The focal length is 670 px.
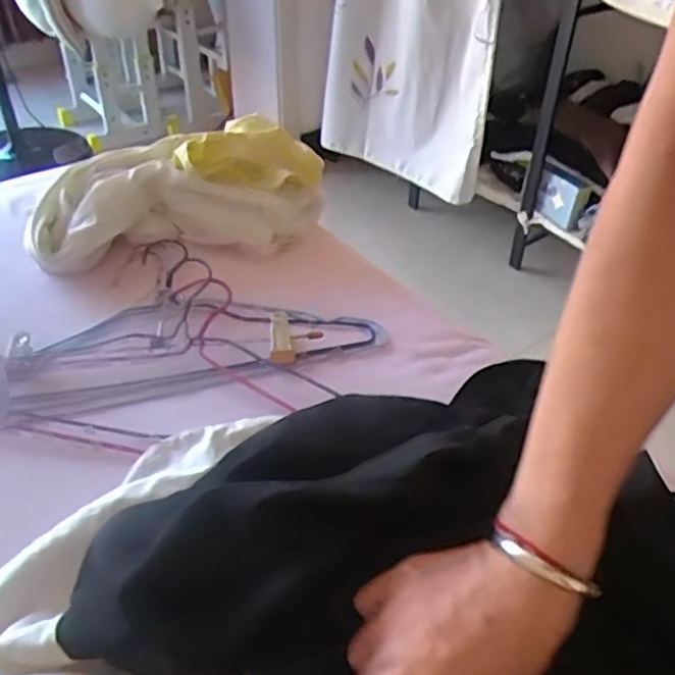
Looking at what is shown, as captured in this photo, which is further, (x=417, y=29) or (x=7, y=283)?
(x=417, y=29)

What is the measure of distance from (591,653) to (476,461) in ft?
0.418

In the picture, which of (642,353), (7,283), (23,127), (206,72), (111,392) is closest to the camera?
(642,353)

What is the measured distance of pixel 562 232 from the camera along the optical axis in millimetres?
1396

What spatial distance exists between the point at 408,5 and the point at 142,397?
1.219 m

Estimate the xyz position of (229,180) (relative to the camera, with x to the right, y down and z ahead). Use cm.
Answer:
(-11.7, -17.0, 73.4)

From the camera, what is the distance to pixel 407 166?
161.5 centimetres

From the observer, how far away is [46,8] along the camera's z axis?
5.693 feet

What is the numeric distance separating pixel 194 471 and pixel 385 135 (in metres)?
1.290

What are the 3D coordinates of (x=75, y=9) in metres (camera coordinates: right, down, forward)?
(-0.661, -0.828, 1.702)

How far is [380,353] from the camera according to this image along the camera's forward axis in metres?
0.623

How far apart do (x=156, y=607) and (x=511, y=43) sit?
169.6cm

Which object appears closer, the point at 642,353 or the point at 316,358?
the point at 642,353

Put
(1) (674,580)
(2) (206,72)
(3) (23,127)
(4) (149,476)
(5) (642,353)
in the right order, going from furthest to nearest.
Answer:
(2) (206,72) > (3) (23,127) > (4) (149,476) > (1) (674,580) > (5) (642,353)

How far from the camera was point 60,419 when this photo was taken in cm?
55.0

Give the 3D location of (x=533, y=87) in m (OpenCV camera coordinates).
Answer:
(0.536, -0.683, 1.839)

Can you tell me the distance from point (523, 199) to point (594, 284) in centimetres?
120.2

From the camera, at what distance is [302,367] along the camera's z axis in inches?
23.71

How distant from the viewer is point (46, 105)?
202.2 cm

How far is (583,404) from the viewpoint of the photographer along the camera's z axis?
1.078ft

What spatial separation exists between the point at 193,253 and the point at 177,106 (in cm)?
163.1

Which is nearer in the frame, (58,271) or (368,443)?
(368,443)

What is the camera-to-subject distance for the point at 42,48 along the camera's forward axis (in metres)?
2.211
